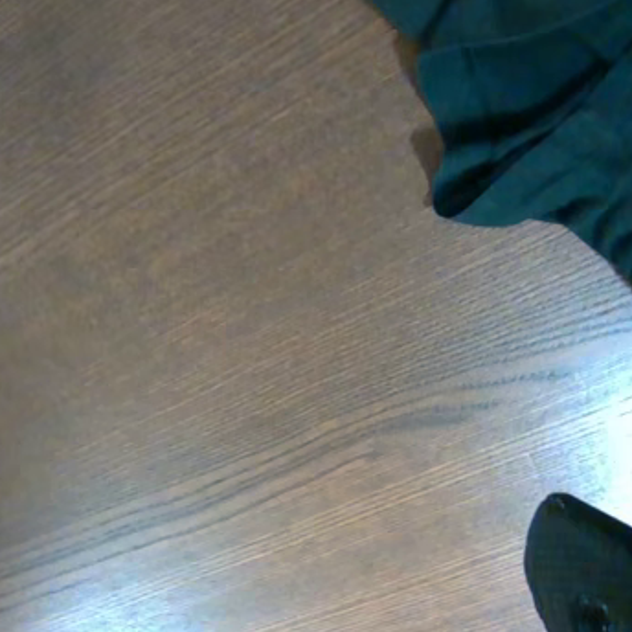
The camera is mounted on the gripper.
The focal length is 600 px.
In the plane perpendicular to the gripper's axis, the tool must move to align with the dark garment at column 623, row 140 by 152mm right and 31mm up.
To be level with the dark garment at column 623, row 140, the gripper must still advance 178mm.
